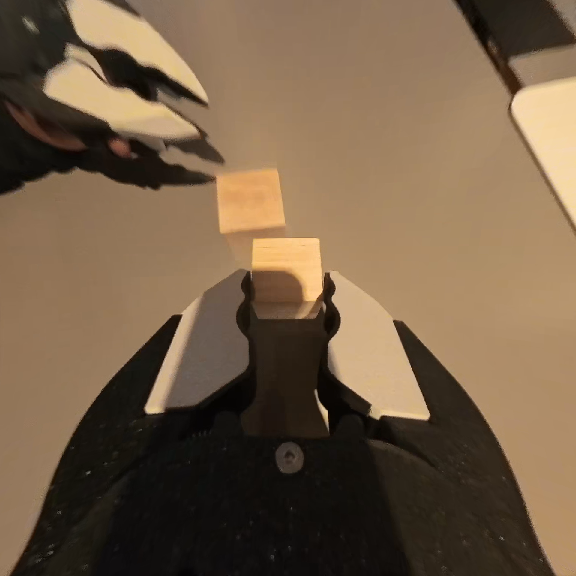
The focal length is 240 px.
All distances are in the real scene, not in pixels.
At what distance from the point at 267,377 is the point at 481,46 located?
0.45 m

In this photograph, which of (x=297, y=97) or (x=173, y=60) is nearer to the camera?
(x=173, y=60)

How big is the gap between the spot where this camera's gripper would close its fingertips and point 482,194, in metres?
0.24

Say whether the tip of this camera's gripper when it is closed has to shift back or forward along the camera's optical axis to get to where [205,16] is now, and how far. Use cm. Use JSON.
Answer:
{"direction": "forward", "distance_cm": 16.6}

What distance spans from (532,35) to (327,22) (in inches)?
9.78

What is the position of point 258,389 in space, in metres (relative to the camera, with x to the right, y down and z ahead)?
(-0.025, 0.086, 0.204)

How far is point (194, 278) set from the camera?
8.98 inches

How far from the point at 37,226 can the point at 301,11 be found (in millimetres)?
402

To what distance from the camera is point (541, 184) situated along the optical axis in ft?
0.80

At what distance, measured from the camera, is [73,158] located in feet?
0.85

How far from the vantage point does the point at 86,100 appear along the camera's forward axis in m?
0.16

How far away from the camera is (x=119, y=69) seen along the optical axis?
172 millimetres

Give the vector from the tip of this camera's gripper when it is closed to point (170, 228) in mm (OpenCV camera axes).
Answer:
(-116, -49, 98)

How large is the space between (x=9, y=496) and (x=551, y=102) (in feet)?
2.06

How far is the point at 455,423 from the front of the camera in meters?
0.06

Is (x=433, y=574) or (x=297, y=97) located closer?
(x=433, y=574)

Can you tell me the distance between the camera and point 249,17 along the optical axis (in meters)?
0.31

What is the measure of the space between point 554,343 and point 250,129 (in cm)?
35.7

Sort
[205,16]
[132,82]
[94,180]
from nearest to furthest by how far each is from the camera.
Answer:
1. [132,82]
2. [94,180]
3. [205,16]

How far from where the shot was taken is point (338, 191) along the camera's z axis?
24.8cm

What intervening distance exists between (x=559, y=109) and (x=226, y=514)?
1.448ft

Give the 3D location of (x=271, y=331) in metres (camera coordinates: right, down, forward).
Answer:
(-0.015, 0.038, 0.216)

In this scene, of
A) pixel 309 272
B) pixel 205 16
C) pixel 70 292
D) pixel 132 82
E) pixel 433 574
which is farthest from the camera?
pixel 205 16

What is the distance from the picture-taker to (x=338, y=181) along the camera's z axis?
0.25 m

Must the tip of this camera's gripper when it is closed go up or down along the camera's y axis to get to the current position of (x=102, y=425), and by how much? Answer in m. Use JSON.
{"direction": "down", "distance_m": 0.043}

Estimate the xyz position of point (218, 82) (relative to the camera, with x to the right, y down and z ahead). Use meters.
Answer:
(-0.082, -0.241, 0.283)

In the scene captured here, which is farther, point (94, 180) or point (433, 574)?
point (94, 180)
